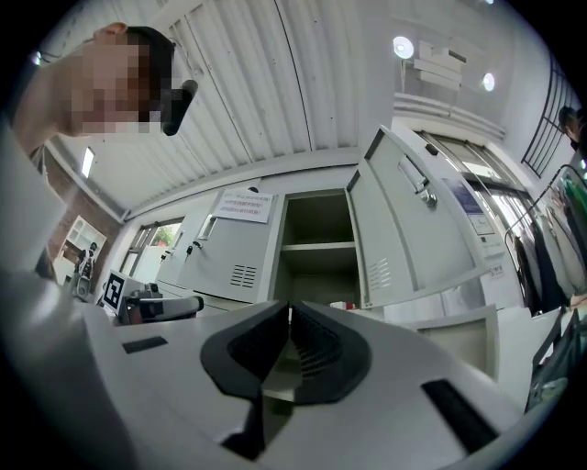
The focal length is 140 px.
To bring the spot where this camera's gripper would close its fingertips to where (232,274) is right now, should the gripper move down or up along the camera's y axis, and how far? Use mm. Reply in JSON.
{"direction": "down", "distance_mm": 65}

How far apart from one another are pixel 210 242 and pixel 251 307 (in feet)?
1.340

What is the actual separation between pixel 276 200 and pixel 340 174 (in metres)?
0.973

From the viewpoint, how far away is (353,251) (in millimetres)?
458

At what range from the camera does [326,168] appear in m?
1.348

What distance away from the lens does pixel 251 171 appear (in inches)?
57.49

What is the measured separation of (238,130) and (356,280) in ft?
5.546

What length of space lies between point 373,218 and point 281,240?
0.952ft

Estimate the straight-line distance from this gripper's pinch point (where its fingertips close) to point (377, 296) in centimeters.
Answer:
26.6

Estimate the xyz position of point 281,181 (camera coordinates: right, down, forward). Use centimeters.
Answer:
(-12.1, -54.7, 140.1)

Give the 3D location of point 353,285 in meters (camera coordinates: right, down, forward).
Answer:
(0.301, 0.255, 0.635)

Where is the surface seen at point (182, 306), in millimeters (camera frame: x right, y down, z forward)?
(-177, 116, 173)

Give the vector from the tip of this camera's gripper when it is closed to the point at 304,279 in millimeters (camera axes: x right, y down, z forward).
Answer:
(71, 188, 601)

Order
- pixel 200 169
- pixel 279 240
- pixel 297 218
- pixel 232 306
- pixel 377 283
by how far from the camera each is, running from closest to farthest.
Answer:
pixel 377 283 < pixel 232 306 < pixel 279 240 < pixel 297 218 < pixel 200 169

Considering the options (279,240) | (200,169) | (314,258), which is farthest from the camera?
(200,169)

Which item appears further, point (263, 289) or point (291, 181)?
point (291, 181)

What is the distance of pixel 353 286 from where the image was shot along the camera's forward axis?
0.630 meters

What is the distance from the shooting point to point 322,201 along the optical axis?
1.850 feet

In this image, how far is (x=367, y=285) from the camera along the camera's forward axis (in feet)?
1.007

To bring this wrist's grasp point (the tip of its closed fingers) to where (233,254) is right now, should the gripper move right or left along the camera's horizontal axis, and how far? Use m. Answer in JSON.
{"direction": "left", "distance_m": 0.177}

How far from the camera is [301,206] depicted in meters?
0.595

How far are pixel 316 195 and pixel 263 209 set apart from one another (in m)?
0.219

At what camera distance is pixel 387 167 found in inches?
11.36

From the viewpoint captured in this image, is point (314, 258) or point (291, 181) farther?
point (291, 181)

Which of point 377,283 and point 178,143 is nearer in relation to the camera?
point 377,283

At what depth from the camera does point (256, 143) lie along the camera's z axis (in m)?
1.359

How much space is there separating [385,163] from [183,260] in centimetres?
78.8
